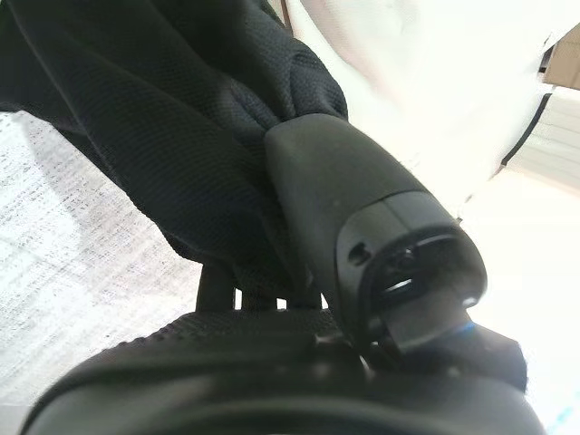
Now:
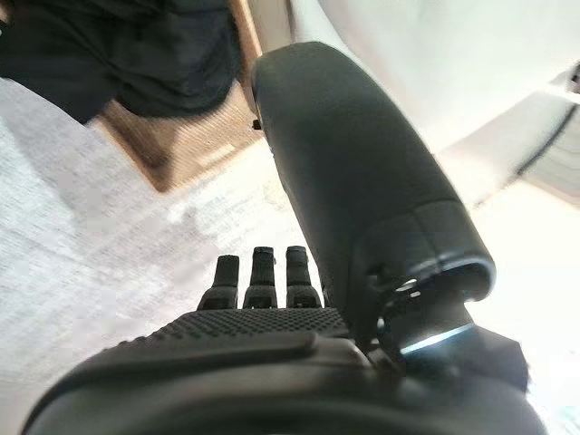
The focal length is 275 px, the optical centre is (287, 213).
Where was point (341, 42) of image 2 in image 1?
[338, 56]
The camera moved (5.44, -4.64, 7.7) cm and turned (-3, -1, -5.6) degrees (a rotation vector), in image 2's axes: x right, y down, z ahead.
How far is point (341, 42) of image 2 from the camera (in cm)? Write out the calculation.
In image 1: (338, 56)
Lens distortion: small
Corrected for the turn = (338, 56) rotated by (3, 1, 5.6) degrees = (361, 42)
Shift in x = 361 - 341 = 20 px
Pixels from centre = 361 - 287 = 74 px
Depth = (focal length * move right - pixels from centre * move ahead) / shift = (275 * 5.44 - 74 * 7.7) / 20 = (1496 - 569.8) / 20 = 926.2 / 20 = 46.3 cm
